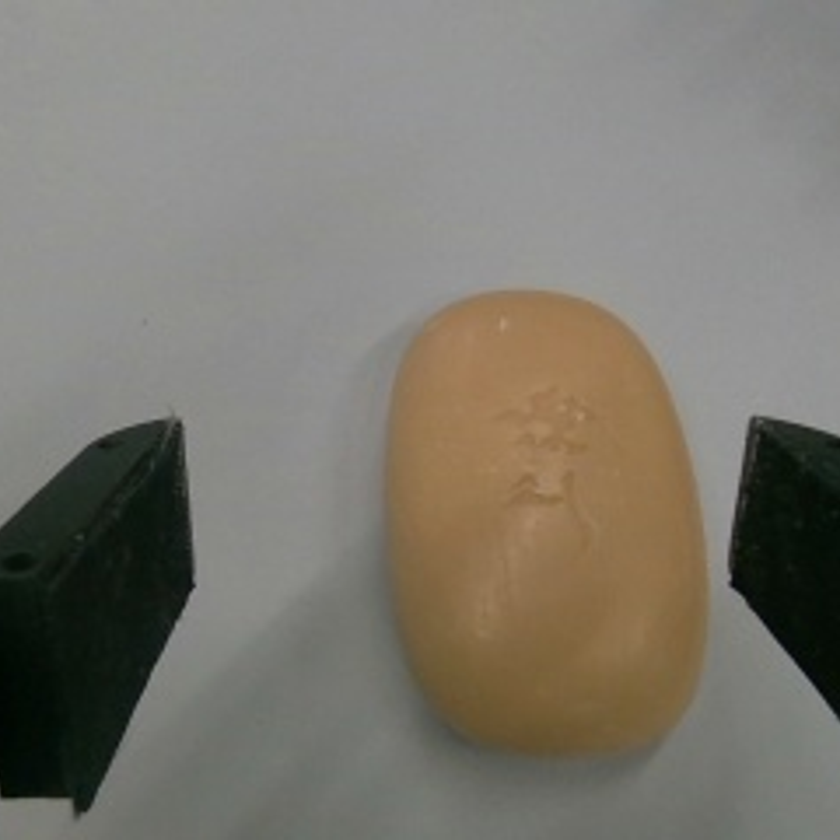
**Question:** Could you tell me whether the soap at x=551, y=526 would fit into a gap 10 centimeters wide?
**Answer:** yes

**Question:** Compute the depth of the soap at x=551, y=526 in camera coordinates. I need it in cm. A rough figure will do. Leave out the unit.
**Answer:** 13

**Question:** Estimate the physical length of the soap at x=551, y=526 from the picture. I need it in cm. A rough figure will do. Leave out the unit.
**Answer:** 9

